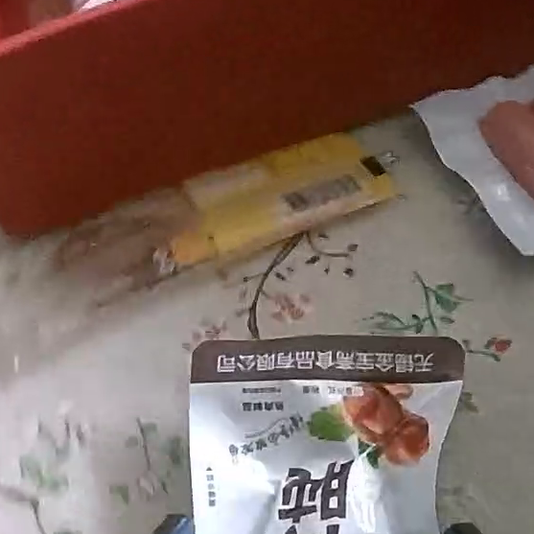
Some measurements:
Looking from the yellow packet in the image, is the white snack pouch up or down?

down

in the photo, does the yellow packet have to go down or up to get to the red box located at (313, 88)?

up

